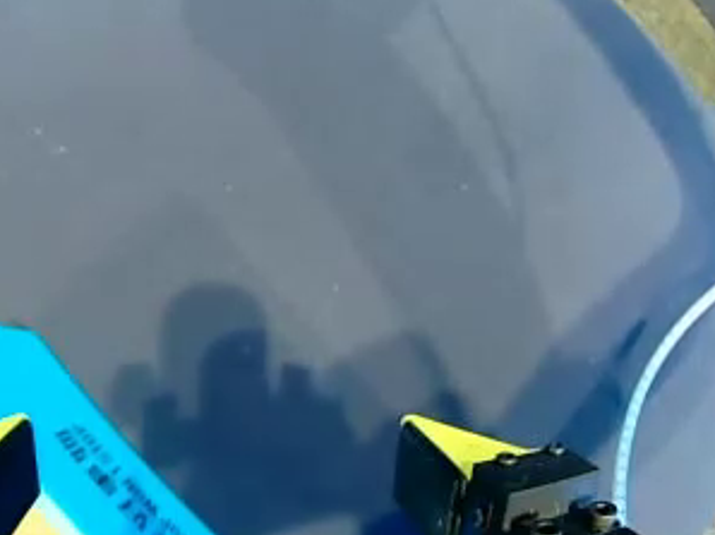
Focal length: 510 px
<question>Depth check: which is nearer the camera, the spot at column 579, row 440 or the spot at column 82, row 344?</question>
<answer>The spot at column 82, row 344.</answer>
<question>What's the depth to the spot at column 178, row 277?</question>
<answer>About 0.322 meters.</answer>
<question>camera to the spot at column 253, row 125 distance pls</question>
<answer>About 0.352 meters.</answer>
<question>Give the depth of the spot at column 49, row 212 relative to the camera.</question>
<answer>About 0.308 meters.</answer>
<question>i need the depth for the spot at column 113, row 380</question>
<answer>About 0.300 meters.</answer>
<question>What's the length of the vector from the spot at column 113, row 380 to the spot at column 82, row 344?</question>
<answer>About 0.033 meters.</answer>
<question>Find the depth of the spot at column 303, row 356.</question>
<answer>About 0.332 meters.</answer>
